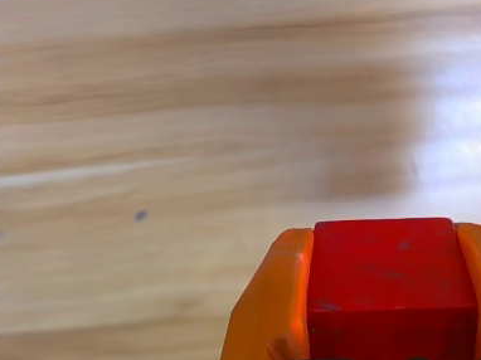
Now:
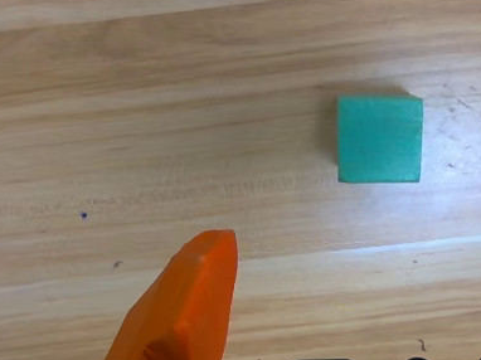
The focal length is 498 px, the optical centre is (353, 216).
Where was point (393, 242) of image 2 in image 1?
out of view
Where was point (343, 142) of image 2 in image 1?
out of view
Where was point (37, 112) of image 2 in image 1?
out of view
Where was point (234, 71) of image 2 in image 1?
out of view
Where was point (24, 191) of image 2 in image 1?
out of view
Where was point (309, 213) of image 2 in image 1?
out of view
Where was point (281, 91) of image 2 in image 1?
out of view
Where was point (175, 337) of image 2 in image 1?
on the gripper
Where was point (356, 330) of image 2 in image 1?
out of view
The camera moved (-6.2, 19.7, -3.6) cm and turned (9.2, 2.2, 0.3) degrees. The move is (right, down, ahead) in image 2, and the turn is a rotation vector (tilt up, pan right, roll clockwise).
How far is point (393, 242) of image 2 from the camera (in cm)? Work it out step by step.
Match in image 1: out of view, so can't triangulate
Depth by eye ≈ 29.4 cm
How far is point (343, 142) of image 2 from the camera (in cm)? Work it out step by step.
Match in image 1: out of view, so can't triangulate
Depth by eye ≈ 23.4 cm
